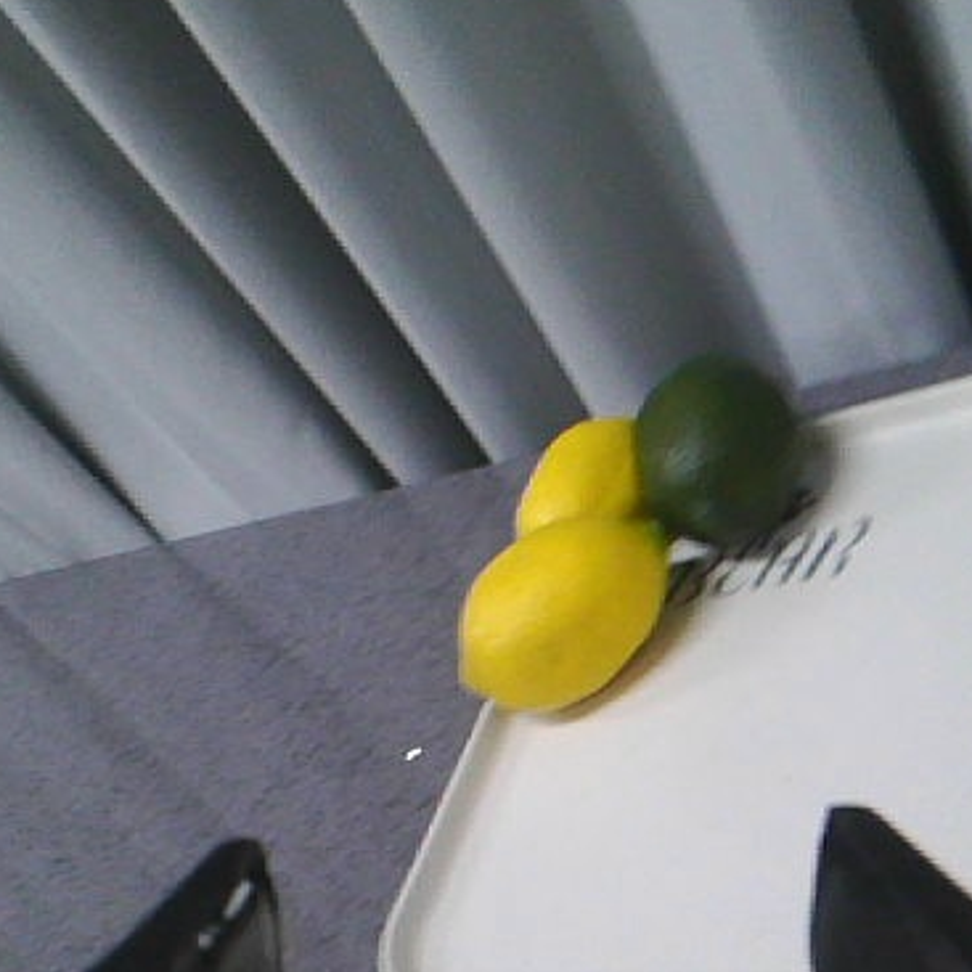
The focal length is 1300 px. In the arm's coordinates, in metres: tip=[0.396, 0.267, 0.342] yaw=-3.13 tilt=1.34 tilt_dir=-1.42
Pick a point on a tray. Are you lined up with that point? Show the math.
Tray: at (962, 782)
Going straight down, the gripper lands: below the picture
Gap right in the picture ≈ 0.009 m
Gap up in the picture ≈ 0.199 m
Picture right, in the arm's axes = (cos(yaw), sin(yaw)) = (cos(-3.13), sin(-3.13)) = (-1.000, -0.012)
Picture up, in the arm's axes = (-sin(yaw), cos(yaw)) = (0.012, -1.000)
Move = gap right × picture right + gap up × picture up = 0.009 × (-1.000, -0.012) + 0.199 × (0.012, -1.000) = (-0.007, -0.199) m
New position = tip + move = (0.396, 0.267) + (-0.007, -0.199) = (0.389, 0.068) m
Distance to move = √((-0.007)² + (-0.199)²) = 0.199 m
Lined up (within 0.02 m)? 0.199 ≥ 0.02, so no
